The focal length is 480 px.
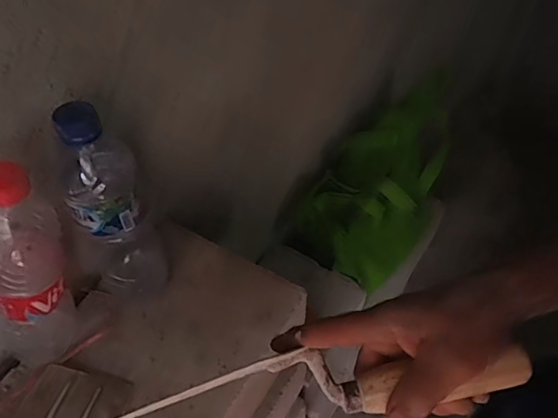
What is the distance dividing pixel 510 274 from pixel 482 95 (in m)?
1.658

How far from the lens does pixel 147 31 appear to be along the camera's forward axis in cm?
56.9

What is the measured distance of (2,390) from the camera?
1.481 ft

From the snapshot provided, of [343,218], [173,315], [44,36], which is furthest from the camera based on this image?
[343,218]

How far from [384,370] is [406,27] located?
139.2 centimetres

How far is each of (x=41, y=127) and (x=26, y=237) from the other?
0.357 feet

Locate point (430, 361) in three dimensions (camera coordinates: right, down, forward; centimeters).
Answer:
(9.6, 9.7, 30.5)

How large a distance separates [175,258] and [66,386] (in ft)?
0.520

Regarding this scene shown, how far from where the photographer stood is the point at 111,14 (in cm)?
40.8

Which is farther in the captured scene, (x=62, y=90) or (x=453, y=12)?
(x=453, y=12)

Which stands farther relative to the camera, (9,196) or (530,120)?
(530,120)

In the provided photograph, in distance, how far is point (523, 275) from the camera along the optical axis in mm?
337

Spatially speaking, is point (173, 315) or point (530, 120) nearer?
point (173, 315)

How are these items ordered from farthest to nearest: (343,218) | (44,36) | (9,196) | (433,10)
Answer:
1. (433,10)
2. (343,218)
3. (44,36)
4. (9,196)

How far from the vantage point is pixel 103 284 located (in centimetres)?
51.6

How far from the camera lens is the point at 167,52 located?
0.599 metres

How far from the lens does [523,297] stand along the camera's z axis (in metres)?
0.327

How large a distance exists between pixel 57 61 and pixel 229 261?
0.874ft

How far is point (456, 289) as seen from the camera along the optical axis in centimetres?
33.1

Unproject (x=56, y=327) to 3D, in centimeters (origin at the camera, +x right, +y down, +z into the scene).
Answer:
(-21.8, 11.6, 47.8)

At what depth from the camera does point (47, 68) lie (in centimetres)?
37.4

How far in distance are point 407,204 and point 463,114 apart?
45.01 inches

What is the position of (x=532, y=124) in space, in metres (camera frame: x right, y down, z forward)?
(1.010, -0.336, 1.897)
